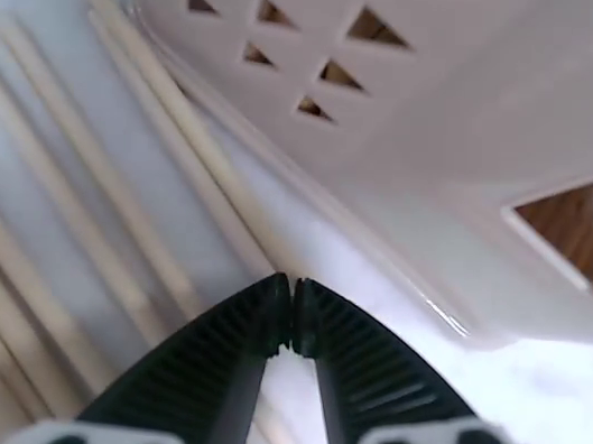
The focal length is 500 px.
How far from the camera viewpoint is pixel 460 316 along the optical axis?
13.8cm

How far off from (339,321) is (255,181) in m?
0.047

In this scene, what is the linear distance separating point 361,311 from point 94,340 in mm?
70

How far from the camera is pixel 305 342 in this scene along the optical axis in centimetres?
11.9

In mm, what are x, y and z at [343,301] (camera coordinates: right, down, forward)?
(11, 19, 121)

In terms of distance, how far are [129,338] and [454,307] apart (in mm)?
88

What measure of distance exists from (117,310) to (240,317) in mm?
41

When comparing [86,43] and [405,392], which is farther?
[86,43]

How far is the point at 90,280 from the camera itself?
13.6 centimetres

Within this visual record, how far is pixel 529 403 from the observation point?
0.146 meters

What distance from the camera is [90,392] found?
4.88 inches

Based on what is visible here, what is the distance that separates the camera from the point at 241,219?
0.137 meters

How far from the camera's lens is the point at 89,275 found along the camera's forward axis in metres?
0.136

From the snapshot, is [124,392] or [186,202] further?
[186,202]

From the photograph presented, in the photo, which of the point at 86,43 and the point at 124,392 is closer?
the point at 124,392

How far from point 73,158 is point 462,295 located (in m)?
0.111

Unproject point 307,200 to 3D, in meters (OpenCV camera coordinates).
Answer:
(0.003, -0.006, 0.137)

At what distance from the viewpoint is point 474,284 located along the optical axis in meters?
0.129

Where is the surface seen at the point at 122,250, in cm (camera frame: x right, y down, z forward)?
(-4.7, 0.8, 13.8)

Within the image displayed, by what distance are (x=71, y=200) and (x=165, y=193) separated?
0.024 m

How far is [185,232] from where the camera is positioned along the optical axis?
14.1cm
